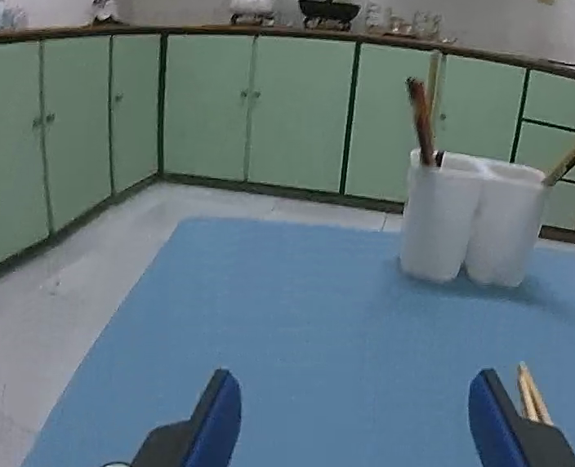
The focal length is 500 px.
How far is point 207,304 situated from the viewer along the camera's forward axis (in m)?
0.447

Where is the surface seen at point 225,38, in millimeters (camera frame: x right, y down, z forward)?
(-300, -889, 2178)

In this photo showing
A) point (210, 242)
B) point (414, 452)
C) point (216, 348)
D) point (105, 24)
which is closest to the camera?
point (414, 452)

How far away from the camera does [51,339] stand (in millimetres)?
1192

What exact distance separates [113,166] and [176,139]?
17.38 inches

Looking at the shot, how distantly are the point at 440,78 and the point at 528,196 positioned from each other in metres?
1.696

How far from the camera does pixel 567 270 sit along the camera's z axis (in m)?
0.552

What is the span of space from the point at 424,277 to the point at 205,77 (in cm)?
199.1

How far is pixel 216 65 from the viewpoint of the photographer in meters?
2.234

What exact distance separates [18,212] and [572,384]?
165.2 cm

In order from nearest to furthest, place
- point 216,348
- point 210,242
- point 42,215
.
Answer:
point 216,348 → point 210,242 → point 42,215

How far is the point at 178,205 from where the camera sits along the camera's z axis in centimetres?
219.3

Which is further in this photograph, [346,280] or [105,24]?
[105,24]

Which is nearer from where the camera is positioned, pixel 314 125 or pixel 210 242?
pixel 210 242

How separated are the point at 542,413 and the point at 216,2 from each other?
9.200ft

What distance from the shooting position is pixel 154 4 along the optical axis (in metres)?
2.729

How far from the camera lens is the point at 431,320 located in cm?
43.7

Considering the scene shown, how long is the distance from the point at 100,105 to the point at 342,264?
66.23 inches

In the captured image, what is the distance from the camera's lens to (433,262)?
0.505 metres

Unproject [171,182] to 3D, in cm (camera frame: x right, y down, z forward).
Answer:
(-59.5, -26.1, 250.8)

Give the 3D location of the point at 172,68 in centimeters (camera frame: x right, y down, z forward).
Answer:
(-56.6, -79.2, 229.3)

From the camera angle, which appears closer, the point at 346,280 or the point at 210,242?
the point at 346,280

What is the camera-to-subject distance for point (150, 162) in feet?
7.841
